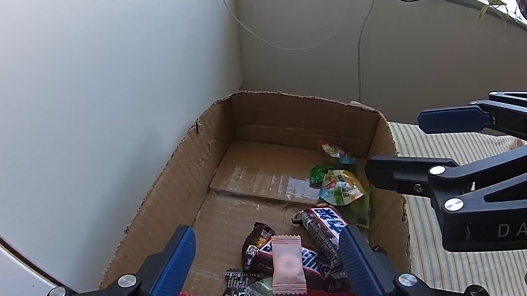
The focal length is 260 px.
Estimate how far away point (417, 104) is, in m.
0.625
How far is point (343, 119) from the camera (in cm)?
25.1
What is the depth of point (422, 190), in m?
0.103
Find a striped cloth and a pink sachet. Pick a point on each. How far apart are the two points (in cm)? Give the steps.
Striped cloth: pixel (446, 270), depth ≈ 17.5 cm
Pink sachet: pixel (287, 274), depth ≈ 16.0 cm
Gap in the image plane ≈ 14.7 cm
Depth gap = 17.5 − 16.0 = 1.5 cm
Distance = √(gap in the image plane² + depth gap²) = √(14.7² + 1.5²) = 14.8 cm
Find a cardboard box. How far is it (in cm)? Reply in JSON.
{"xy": [240, 167], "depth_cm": 26.2}
